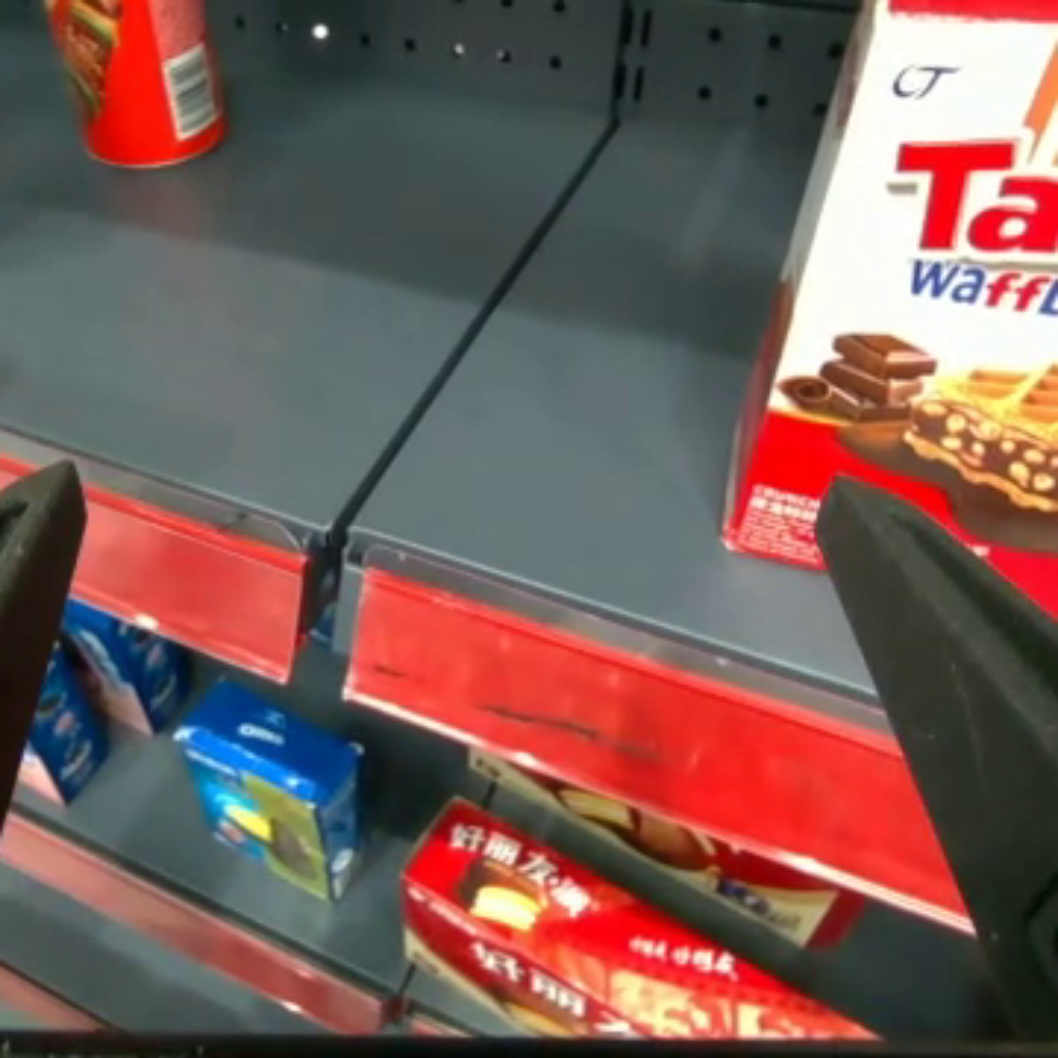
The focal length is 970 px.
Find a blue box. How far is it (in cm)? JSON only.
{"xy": [271, 768], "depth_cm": 54.5}
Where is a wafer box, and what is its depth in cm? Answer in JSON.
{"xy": [1050, 354], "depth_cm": 20.0}
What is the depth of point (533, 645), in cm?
25.7
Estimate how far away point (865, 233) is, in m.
0.198
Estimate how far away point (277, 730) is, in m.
0.558
